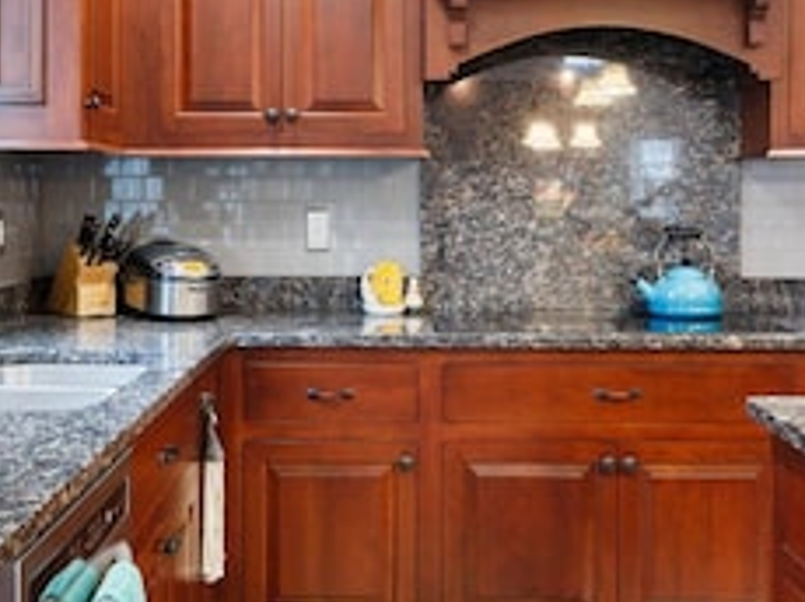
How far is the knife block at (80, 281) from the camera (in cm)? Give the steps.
Edges: (72, 242), (72, 318)
True span ≈ 21.0 cm
Span in the image = 318 − 242 = 76 px
Focal length ≈ 1180 px
Depth = focal length × true span / span in the image = 1180 × 21.0 / 76 = 326.1 cm
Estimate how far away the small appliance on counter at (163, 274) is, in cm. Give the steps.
Edges: (118, 279), (221, 279)
True span ≈ 28.1 cm
Span in the image = 221 − 118 = 103 px
Depth = focal length × true span / span in the image = 1180 × 28.1 / 103 = 321.9 cm
